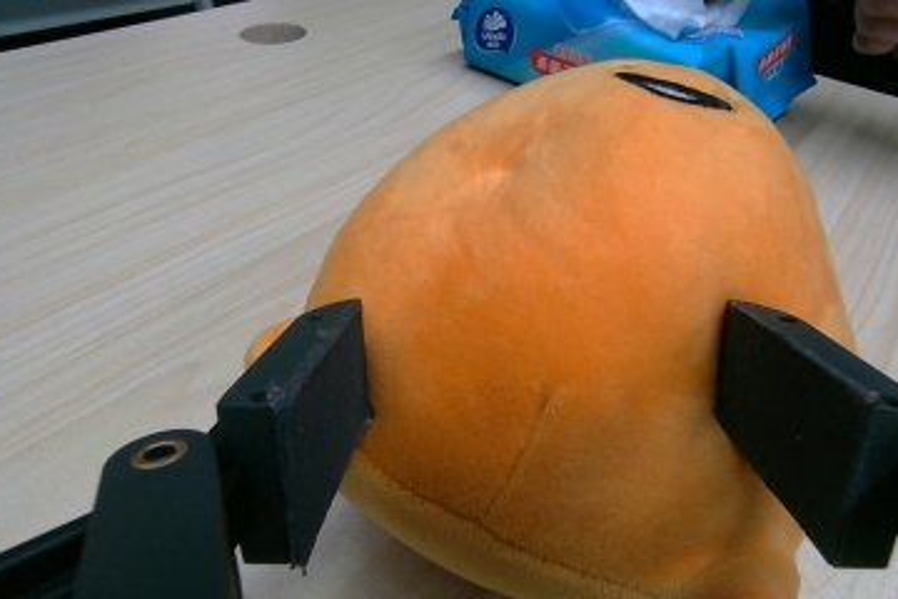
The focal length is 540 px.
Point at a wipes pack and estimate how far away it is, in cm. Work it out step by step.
Pixel: (527, 38)
Edges: (465, 58), (806, 58)
Size in the image = 806 - 465 = 341 px
Physical size ≈ 21.6 cm
Depth = focal length × physical size / size in the image = 540 × 21.6 / 341 = 34.2 cm
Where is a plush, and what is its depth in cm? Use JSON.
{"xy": [542, 255], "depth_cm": 8.8}
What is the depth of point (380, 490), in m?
0.10
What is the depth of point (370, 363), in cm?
9.5
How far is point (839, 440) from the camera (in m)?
0.07
